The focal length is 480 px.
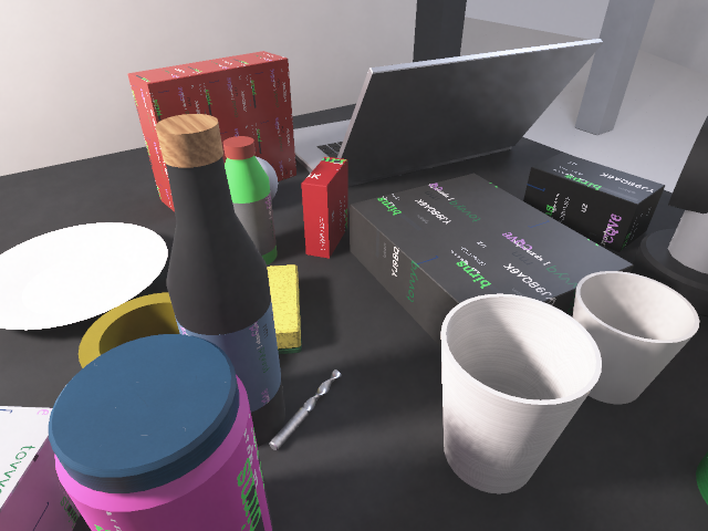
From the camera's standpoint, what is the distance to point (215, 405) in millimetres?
201

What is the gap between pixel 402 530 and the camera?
0.302 m

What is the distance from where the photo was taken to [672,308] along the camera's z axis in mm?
372

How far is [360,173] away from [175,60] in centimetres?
38.2

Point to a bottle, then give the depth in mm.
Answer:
[251, 194], 482 mm

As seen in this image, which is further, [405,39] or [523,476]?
[405,39]

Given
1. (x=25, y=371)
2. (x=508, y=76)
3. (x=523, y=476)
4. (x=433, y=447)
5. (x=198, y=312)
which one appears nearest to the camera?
(x=198, y=312)

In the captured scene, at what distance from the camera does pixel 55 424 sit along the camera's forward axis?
0.633 feet

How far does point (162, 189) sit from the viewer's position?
0.639 m

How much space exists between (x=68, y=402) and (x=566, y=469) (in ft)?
1.030

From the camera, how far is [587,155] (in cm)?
233.3

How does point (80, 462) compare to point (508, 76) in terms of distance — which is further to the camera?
point (508, 76)

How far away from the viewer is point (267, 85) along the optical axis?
630 millimetres

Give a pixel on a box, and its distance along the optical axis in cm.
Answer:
(325, 206), 50.9 cm

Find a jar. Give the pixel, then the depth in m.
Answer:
(159, 440), 0.187 m

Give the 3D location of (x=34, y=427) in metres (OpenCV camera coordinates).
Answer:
(-0.188, 0.095, 0.281)

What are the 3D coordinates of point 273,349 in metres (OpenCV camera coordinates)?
(-0.054, 0.056, 0.322)

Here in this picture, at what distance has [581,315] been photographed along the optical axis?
360 millimetres

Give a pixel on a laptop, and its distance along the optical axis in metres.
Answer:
[443,111], 0.617 metres

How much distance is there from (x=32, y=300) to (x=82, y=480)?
1.224 ft

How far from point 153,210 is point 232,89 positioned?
7.59 inches
